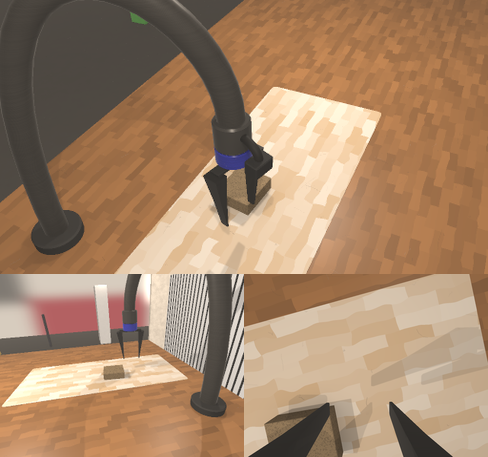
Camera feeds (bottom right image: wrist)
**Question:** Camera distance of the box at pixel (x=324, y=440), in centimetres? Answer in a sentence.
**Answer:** The distance between the lens and the box at pixel (x=324, y=440) is 17 centimetres.

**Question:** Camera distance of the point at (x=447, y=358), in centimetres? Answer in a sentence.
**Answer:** The distance between the lens and the point at (x=447, y=358) is 19 centimetres.

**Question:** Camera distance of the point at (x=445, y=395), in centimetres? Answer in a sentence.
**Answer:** The distance between the lens and the point at (x=445, y=395) is 20 centimetres.

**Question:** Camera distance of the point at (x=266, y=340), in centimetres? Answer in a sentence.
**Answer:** The distance between the lens and the point at (x=266, y=340) is 19 centimetres.

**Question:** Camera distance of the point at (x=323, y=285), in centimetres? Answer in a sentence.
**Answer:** The distance between the lens and the point at (x=323, y=285) is 19 centimetres.

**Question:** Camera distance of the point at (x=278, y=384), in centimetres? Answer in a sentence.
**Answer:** The distance between the lens and the point at (x=278, y=384) is 19 centimetres.

